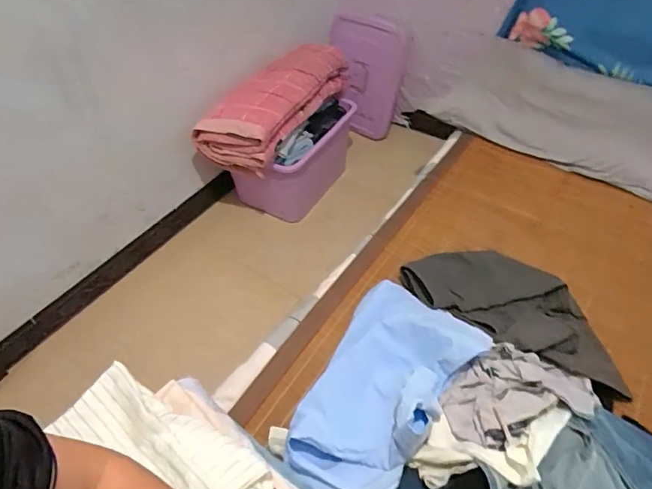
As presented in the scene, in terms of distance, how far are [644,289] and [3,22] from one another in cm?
158.7

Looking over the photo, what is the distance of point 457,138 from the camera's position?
4.796 ft

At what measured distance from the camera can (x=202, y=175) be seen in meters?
1.71

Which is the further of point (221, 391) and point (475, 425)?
point (221, 391)

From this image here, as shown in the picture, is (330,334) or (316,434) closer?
(316,434)

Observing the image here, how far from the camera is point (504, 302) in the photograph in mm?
975

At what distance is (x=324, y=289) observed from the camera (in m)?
1.05

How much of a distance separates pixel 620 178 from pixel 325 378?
991 mm

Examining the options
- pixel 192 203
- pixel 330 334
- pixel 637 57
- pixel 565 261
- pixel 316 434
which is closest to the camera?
pixel 316 434

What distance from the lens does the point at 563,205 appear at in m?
1.23

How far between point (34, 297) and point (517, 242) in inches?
56.16

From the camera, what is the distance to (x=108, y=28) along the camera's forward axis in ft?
3.74

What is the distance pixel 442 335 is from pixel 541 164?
76.5 centimetres

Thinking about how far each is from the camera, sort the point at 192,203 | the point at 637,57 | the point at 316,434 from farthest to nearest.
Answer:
1. the point at 192,203
2. the point at 637,57
3. the point at 316,434

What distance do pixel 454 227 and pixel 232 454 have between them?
0.87 metres

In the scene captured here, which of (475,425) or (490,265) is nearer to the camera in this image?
(475,425)

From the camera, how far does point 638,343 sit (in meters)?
0.98

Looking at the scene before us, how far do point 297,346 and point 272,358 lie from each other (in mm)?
59

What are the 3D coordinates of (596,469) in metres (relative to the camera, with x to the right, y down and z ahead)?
(0.368, 0.308, 0.653)

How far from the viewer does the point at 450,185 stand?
1.31 metres

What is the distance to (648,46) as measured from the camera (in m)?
1.41

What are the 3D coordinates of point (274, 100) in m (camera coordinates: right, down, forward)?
(-0.175, -0.489, 1.471)

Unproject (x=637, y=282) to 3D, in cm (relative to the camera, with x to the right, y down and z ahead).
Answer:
(70.9, 8.4, 107.2)
